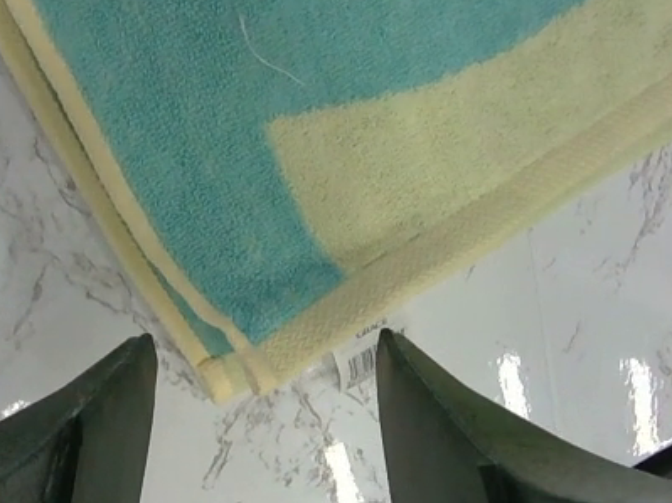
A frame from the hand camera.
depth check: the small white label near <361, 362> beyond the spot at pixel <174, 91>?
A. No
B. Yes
B. Yes
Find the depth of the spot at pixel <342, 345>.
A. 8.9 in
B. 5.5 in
A. 8.9 in
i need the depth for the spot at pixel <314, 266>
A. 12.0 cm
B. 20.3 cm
B. 20.3 cm
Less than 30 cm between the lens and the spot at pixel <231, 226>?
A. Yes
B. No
A. Yes
